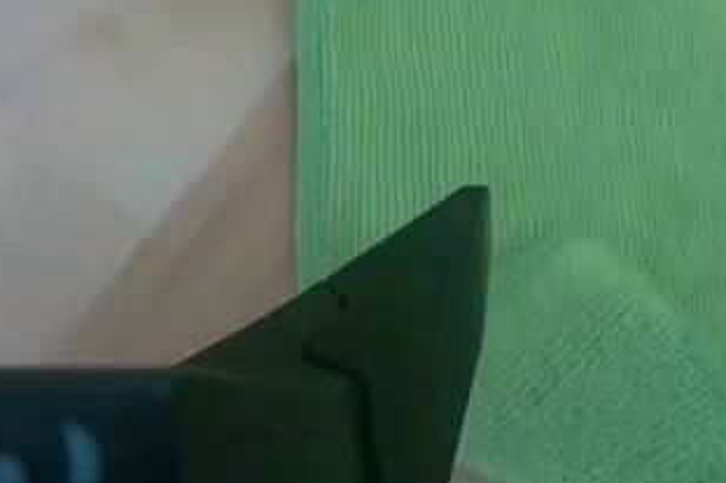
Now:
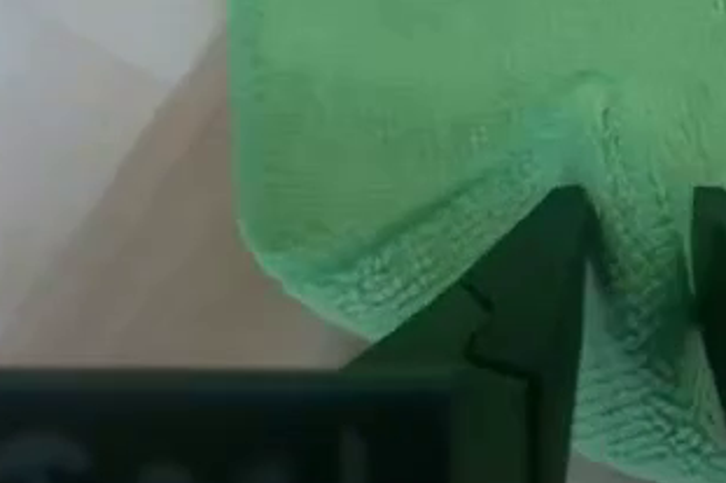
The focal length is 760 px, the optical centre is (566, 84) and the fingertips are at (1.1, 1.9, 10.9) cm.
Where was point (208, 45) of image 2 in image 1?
[184, 195]
